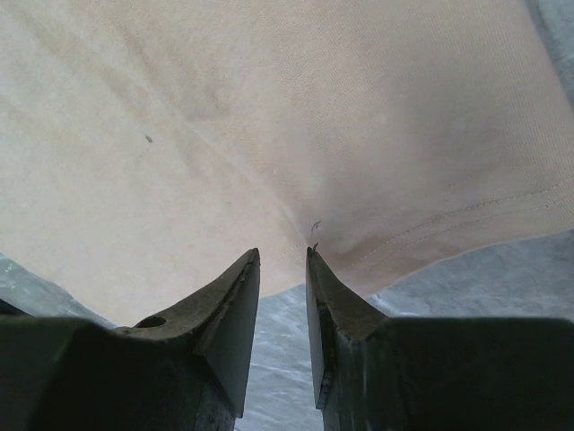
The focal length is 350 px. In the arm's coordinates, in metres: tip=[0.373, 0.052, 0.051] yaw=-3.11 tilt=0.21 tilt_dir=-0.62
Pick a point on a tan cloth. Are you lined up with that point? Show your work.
Tan cloth: pixel (182, 134)
Where the gripper would land: (296, 202)
Gap right in the picture ≈ -0.052 m
Gap up in the picture ≈ 0.033 m
Picture right, in the arm's axes = (cos(yaw), sin(yaw)) = (cos(-3.11), sin(-3.11)) = (-1.000, -0.032)
Picture up, in the arm's axes = (-sin(yaw), cos(yaw)) = (0.032, -1.000)
Move = gap right · picture right + gap up · picture up = -0.052 · (-1.000, -0.032) + 0.033 · (0.032, -1.000) = (0.053, -0.031) m
New position = tip + move = (0.373, 0.052) + (0.053, -0.031) = (0.426, 0.021) m
Distance to move = √(0.053² + (-0.031)²) = 0.061 m
Lined up (within 0.02 m)? 0.061 ≥ 0.02, so no
